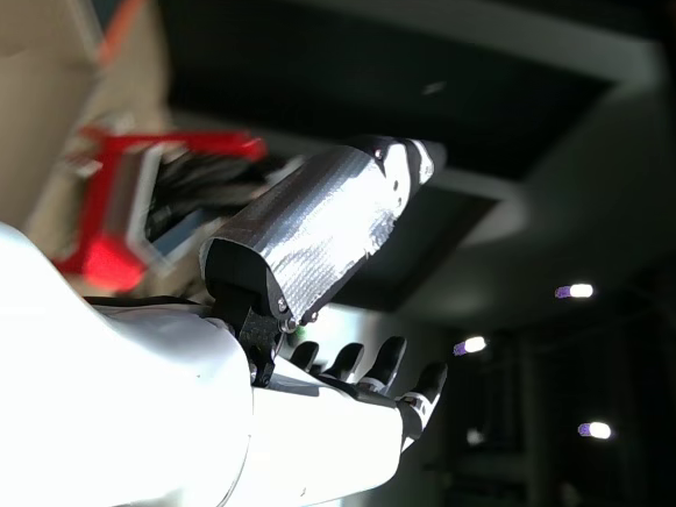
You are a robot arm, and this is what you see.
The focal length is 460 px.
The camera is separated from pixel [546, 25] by 1.9 metres.
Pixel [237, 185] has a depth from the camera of 1.3 metres.
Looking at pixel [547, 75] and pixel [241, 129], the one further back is pixel [241, 129].
